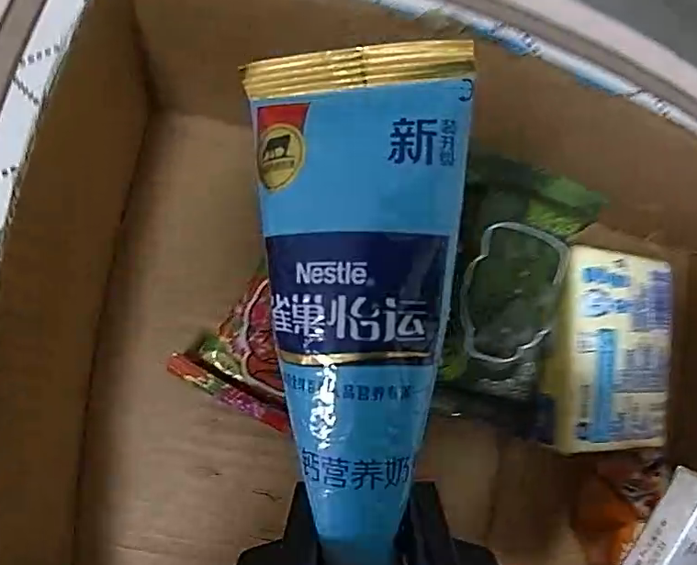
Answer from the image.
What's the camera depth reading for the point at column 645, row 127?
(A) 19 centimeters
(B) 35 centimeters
A
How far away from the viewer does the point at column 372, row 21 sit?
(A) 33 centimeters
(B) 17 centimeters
B
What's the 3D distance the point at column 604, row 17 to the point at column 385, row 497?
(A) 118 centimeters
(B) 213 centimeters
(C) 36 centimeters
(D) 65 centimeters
C
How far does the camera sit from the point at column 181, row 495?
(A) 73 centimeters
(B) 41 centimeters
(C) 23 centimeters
C
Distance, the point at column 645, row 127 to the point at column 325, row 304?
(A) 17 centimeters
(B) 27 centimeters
A
